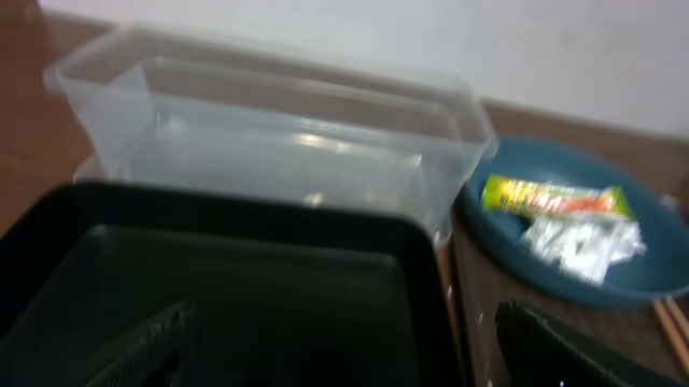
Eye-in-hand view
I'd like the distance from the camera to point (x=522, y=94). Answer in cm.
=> Point (x=522, y=94) sits about 56.6 cm away.
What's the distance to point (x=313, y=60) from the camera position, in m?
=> I'd estimate 0.569 m.
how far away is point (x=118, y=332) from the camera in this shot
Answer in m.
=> It's roughly 0.211 m from the lens.
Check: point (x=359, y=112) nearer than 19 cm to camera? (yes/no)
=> no
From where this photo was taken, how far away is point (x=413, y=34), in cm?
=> Maybe 53.0 cm.
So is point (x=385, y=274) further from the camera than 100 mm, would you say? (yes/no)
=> yes
